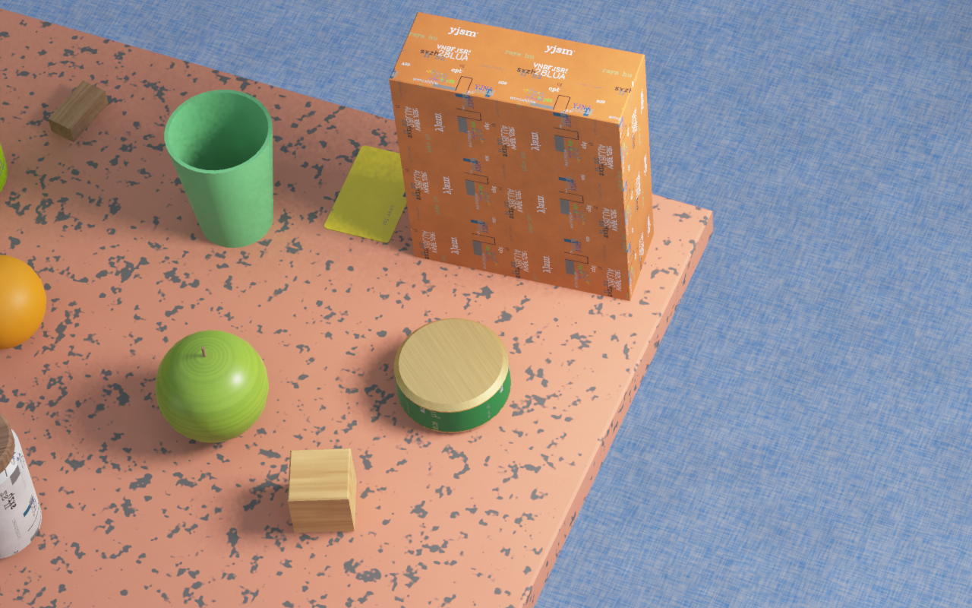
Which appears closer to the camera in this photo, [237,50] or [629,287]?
[629,287]

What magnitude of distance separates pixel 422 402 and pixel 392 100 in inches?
8.71

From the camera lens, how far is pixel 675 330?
12.144 ft

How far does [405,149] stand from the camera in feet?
8.175

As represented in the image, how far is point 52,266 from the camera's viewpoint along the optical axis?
2618 millimetres

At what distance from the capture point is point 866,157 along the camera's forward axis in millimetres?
3827

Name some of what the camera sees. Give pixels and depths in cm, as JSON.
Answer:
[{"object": "can", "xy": [452, 375], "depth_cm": 248.6}, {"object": "card", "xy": [370, 197], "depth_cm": 263.6}]

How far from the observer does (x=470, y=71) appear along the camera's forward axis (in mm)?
2429

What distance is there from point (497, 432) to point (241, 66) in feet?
5.101

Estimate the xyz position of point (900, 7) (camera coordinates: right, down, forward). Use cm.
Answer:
(48.5, -34.6, 395.7)

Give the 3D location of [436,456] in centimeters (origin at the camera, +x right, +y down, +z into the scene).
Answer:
(-3.6, 11.2, 248.7)

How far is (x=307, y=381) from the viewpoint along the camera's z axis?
2536mm

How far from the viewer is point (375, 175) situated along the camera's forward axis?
2648mm

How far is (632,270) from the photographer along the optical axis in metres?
2.545

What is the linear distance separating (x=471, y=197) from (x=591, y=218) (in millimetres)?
93

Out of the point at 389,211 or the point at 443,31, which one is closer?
the point at 443,31

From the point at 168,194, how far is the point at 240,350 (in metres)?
0.229

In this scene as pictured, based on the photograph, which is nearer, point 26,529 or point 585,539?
point 26,529
